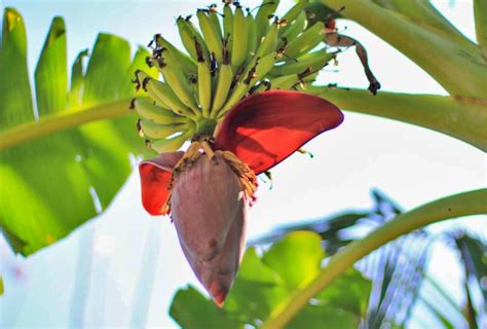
> What's the camera depth reading for point [458, 44]?
The depth is 1.63 m.
> Is the unripe banana at [203, 82] more remote from the camera than point [11, 52]? Answer yes or no.
no
> What's the distance to point [175, 105] from the camera position?
About 1.59 m from the camera.
> Compare the depth of point [47, 74] and the banana flower. Which is farther?
Point [47, 74] is farther.
> What's the distance between the unripe banana at [203, 82] and the banana flower at [229, 177]?
I'd say 0.15 m.
> Between point [11, 52] and point [47, 74], what's the distance?
That's roughly 0.08 m.
